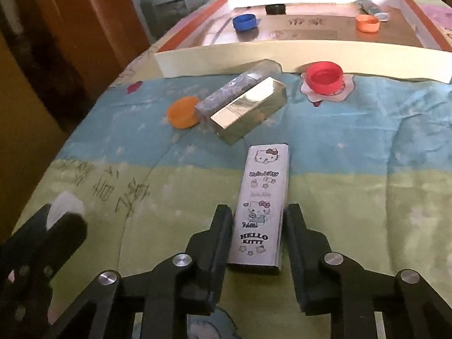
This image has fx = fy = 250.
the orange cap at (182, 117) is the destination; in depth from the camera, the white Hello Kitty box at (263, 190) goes farther
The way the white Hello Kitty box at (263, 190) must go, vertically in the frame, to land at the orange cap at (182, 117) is up.
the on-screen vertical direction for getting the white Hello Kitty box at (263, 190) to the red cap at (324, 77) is up
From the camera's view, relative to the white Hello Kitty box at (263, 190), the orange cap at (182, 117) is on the left.
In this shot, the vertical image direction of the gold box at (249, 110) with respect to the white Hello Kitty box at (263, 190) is up.
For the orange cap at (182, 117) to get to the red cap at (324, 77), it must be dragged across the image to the right.
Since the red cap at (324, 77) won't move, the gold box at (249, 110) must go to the right in the image to meet it.
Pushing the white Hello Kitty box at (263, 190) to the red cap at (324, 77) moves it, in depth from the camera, farther
